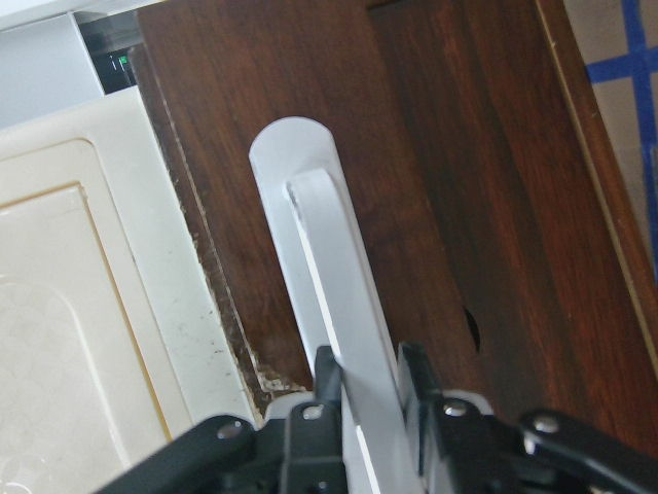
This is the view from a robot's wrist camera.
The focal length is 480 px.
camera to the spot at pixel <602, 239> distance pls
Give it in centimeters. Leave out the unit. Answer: 23.6
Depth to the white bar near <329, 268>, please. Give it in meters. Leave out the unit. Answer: 0.139
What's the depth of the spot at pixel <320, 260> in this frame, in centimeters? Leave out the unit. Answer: 13.9
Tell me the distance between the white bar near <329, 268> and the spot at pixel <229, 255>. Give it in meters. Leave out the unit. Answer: 0.046
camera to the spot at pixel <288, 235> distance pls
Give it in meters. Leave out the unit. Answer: 0.159
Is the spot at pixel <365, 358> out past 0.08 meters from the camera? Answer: yes
